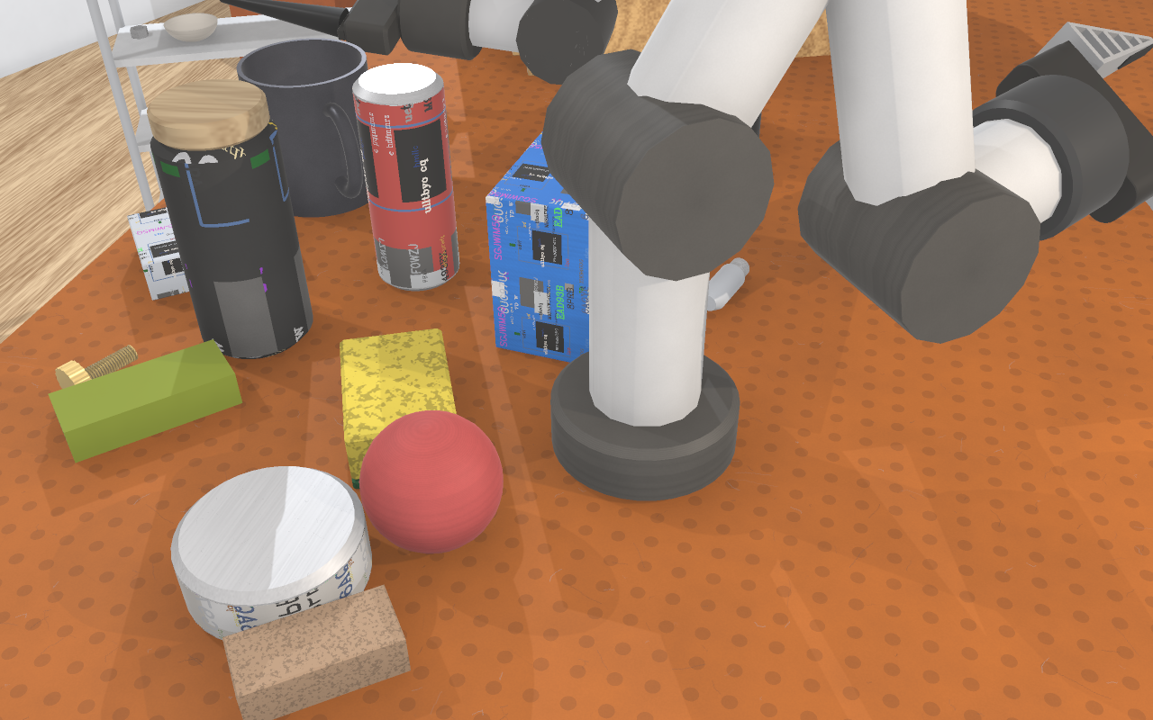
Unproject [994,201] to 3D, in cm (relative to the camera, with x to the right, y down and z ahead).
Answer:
(17.5, -6.7, 45.7)

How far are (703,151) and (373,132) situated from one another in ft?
0.86

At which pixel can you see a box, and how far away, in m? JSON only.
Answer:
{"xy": [316, 654], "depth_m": 0.446}

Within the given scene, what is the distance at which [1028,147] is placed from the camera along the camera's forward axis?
506mm

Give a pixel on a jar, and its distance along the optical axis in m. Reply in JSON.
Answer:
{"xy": [231, 215], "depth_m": 0.580}

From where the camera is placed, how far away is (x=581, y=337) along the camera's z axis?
623mm

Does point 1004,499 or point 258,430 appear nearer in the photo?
point 1004,499

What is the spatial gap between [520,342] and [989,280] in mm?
268

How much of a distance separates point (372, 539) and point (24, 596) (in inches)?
6.24

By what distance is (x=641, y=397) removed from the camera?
527 mm

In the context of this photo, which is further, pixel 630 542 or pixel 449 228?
pixel 449 228

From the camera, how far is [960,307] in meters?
0.49

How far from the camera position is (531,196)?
587 mm

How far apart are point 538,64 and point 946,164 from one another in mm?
405

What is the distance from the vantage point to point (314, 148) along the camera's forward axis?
745mm

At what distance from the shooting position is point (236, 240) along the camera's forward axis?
1.934ft

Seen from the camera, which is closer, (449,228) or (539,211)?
(539,211)

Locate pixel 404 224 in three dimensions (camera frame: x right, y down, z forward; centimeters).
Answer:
(-10.5, -8.3, 66.5)

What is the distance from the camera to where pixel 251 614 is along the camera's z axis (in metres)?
0.46
